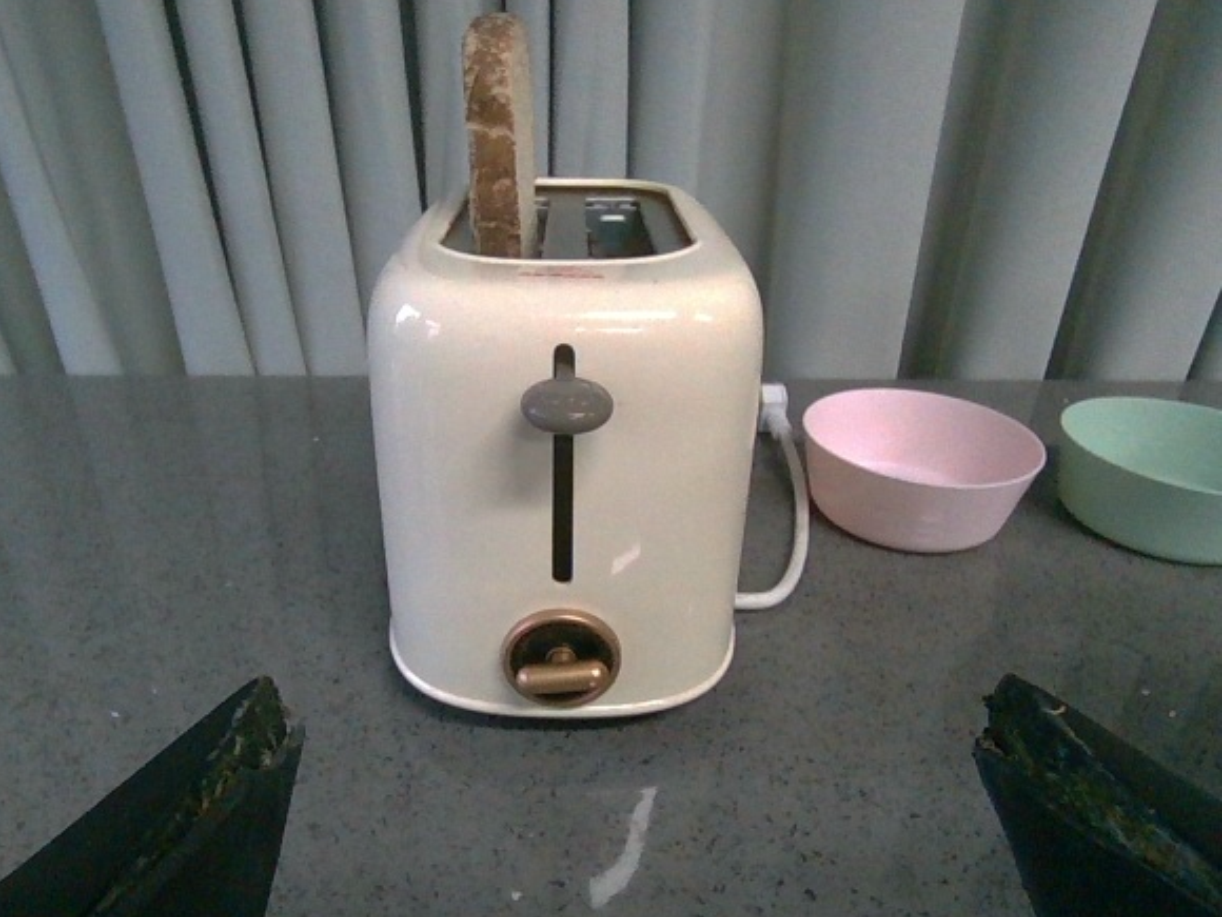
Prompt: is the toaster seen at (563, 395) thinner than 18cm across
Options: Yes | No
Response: Yes

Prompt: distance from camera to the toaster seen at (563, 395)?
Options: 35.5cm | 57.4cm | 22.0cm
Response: 22.0cm

